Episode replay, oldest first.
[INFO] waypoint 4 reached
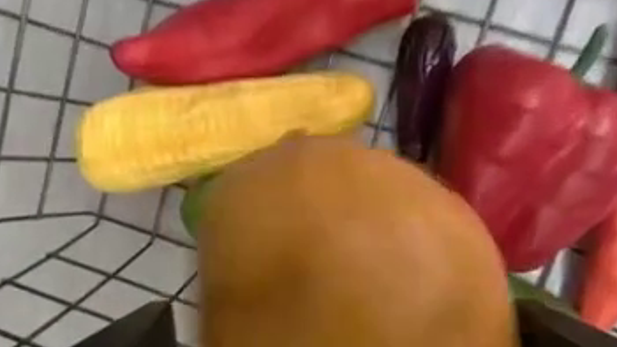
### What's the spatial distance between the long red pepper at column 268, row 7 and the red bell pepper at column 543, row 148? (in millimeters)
110 mm

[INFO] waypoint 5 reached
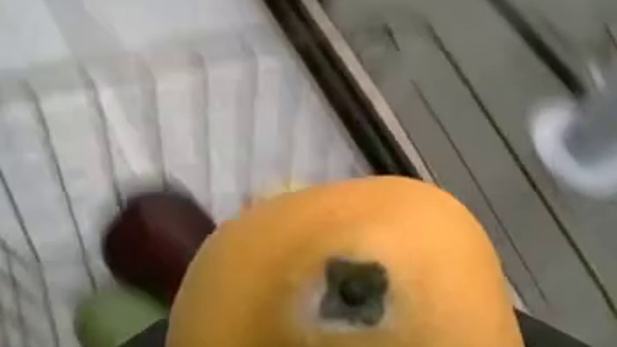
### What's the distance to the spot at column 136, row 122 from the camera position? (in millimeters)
429 mm

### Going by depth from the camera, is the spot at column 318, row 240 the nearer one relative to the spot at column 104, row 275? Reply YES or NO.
YES

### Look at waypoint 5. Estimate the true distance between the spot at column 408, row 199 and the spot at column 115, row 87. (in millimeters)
402 mm

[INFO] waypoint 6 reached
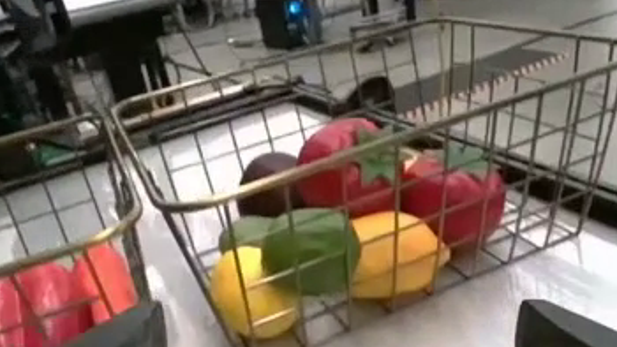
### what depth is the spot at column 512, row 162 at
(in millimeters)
486 mm

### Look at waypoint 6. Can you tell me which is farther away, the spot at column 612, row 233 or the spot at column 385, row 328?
the spot at column 612, row 233

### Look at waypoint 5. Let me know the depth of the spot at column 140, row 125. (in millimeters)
428 mm

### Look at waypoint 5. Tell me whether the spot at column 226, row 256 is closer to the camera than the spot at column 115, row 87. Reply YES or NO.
YES

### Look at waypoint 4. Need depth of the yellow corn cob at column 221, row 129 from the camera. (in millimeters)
209 mm

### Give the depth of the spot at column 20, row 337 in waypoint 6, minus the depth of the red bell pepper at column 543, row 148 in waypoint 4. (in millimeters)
116 mm

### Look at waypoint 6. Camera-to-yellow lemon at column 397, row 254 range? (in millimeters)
336 mm

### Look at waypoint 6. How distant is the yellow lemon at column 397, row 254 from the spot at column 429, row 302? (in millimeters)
45 mm

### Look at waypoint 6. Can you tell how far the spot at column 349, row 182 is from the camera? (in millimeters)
358 mm

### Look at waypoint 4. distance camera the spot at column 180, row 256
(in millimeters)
275 mm

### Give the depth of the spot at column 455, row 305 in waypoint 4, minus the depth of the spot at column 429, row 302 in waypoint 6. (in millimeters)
-262 mm

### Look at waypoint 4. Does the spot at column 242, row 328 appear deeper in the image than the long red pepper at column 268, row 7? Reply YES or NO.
NO

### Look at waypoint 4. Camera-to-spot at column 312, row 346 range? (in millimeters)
93 mm

